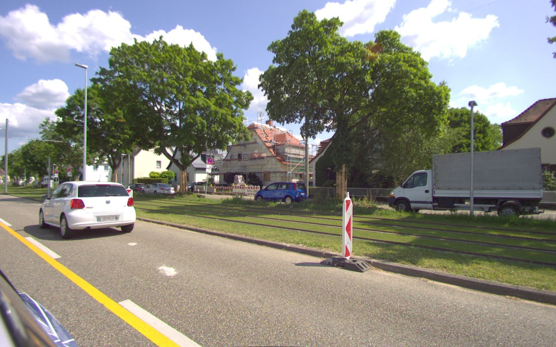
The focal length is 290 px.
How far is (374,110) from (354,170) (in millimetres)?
10273

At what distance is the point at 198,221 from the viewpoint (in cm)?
1073

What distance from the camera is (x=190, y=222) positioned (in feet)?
33.5

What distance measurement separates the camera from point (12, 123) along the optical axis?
40.8 meters

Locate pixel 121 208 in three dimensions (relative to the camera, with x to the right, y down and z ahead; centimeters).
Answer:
(-359, 83, 682)

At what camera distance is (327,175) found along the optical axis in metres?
33.0

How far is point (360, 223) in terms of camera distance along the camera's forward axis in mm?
10752

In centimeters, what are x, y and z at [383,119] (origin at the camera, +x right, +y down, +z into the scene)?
(620, -292, 1632)

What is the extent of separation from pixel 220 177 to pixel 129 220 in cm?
3854

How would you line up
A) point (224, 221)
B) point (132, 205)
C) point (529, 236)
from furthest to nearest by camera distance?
1. point (224, 221)
2. point (529, 236)
3. point (132, 205)

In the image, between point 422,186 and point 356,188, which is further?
point 356,188

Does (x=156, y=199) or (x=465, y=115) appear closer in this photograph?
(x=156, y=199)

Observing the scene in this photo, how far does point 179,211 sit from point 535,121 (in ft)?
83.8

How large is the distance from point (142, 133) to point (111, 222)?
72.3ft

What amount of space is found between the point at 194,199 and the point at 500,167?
19.3m

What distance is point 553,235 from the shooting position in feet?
27.1

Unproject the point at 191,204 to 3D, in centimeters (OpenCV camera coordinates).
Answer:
(-585, 220, 2061)

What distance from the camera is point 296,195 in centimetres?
1868

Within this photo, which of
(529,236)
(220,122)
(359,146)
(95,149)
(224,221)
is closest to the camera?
(529,236)

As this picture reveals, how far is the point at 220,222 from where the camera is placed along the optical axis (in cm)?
1093

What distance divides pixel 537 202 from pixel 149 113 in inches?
980

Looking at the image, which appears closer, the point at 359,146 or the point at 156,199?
the point at 359,146

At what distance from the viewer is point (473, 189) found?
445 inches
